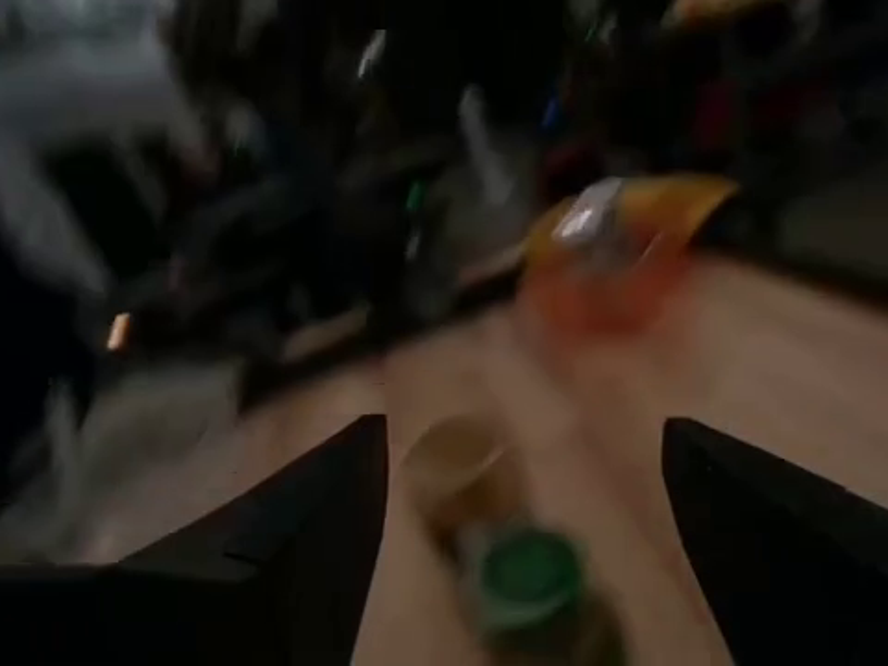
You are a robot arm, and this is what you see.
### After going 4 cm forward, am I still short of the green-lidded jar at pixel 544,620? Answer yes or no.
yes

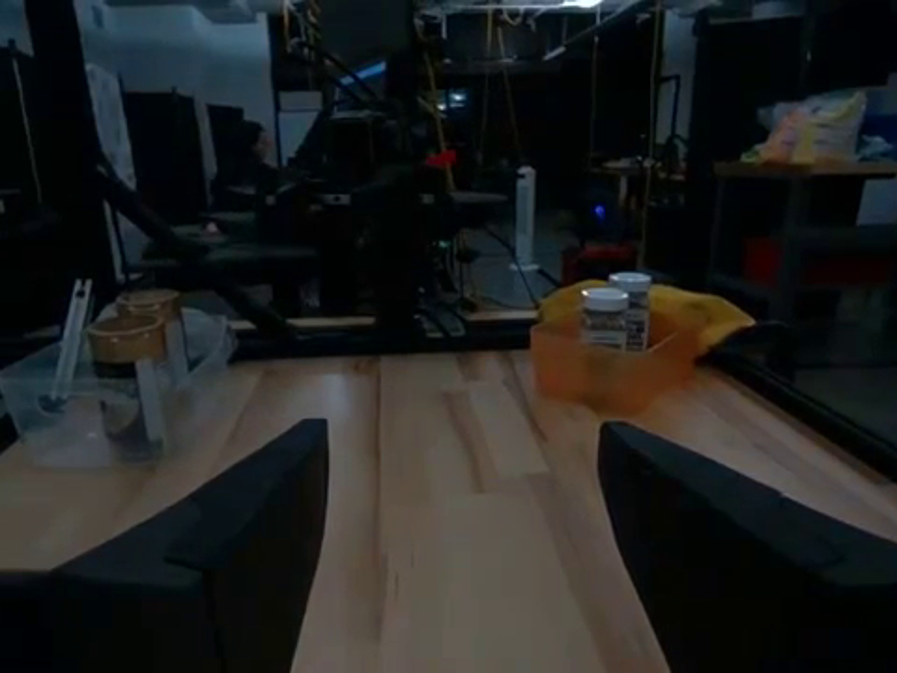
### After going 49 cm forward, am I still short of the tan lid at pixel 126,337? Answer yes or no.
no

